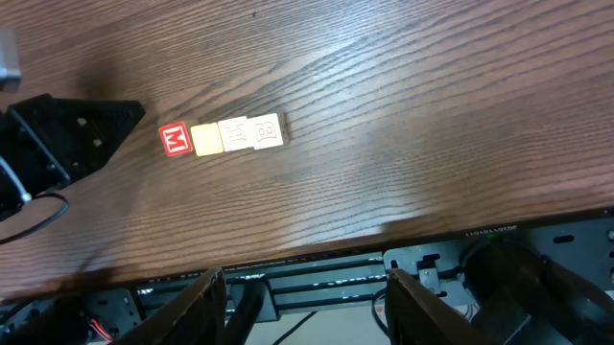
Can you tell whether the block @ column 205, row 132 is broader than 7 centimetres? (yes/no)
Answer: no
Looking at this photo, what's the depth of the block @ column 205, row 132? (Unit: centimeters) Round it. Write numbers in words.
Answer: thirty-one centimetres
